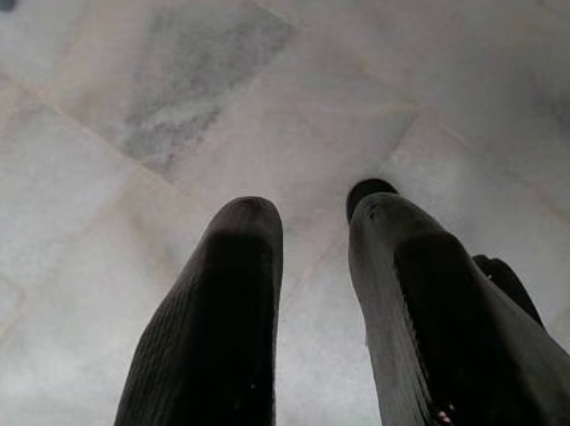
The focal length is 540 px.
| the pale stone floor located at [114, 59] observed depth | 70 cm. |
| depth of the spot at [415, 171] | 66 cm. |
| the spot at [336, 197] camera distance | 68 cm. |
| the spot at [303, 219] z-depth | 68 cm. |
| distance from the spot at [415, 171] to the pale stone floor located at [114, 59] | 41 cm. |
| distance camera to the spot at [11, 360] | 74 cm. |
